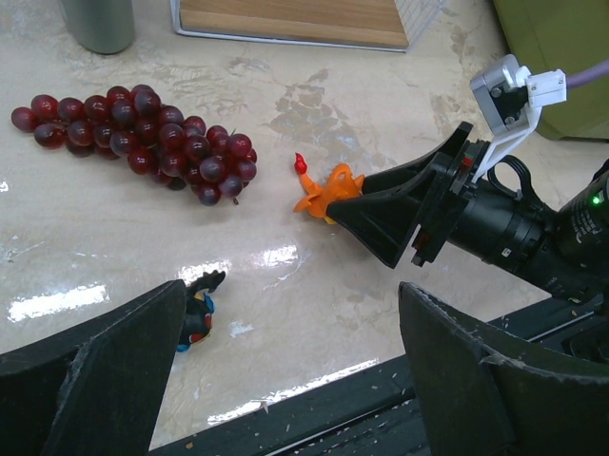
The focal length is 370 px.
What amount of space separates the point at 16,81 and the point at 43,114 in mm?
61

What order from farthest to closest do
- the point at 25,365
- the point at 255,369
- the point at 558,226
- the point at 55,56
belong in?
1. the point at 55,56
2. the point at 255,369
3. the point at 558,226
4. the point at 25,365

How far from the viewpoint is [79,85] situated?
0.342 metres

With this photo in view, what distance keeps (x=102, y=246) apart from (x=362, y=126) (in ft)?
0.991

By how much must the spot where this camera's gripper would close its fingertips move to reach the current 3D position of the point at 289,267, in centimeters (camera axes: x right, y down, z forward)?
(-1.2, 1.1, 21.1)

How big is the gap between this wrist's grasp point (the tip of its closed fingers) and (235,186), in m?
0.178

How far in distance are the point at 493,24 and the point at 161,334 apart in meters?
0.690

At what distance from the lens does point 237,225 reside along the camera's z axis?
13.93 inches

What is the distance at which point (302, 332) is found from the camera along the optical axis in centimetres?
34.5

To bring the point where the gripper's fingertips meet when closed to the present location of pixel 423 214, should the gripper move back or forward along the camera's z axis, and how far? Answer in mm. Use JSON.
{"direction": "forward", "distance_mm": 117}

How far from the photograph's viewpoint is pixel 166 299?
0.127 metres

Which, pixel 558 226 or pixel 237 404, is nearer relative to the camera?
pixel 558 226

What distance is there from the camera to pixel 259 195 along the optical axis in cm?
37.1

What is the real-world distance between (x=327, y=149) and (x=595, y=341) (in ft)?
1.293

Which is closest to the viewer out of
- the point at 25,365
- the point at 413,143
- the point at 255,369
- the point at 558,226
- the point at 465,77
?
the point at 25,365

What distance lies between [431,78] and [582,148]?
11.05 inches

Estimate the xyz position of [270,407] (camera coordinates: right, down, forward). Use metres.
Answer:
(-0.035, 0.152, 0.319)

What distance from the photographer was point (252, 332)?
0.330 m

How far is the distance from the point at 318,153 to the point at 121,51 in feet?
0.730

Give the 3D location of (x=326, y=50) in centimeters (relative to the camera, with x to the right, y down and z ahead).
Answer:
(2.0, -22.3, 45.7)

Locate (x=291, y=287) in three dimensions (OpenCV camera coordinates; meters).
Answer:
(-0.018, 0.054, 0.354)

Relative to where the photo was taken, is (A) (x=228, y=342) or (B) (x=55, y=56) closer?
(A) (x=228, y=342)

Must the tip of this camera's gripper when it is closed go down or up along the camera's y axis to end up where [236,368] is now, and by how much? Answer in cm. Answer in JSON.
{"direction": "down", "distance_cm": 9.3}

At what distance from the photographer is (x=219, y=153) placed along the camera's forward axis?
0.314 metres

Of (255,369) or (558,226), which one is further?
(255,369)

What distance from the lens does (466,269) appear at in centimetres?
43.0

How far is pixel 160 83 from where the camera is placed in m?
0.370
